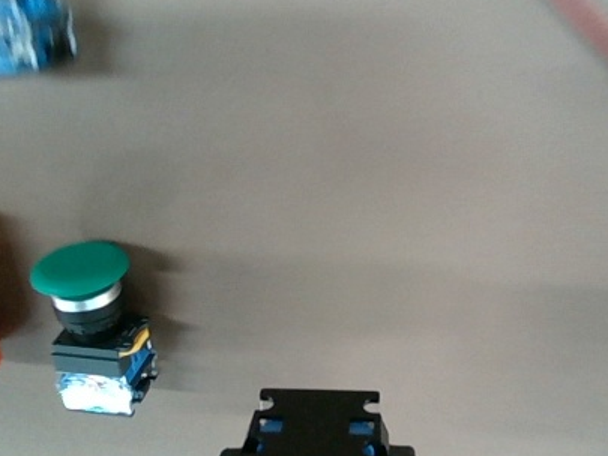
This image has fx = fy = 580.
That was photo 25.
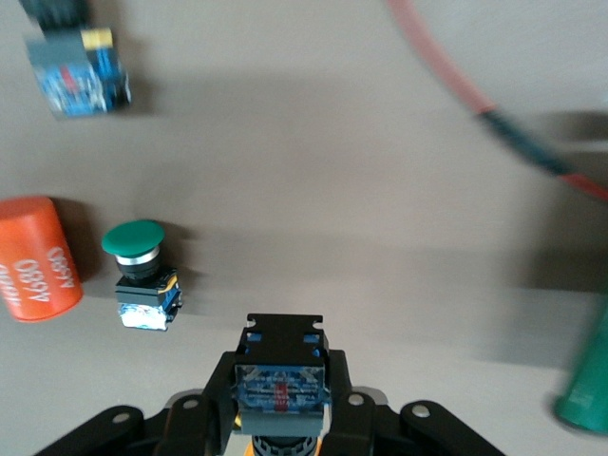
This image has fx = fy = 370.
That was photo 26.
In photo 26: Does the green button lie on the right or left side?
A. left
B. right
A.
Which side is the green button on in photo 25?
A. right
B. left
B.
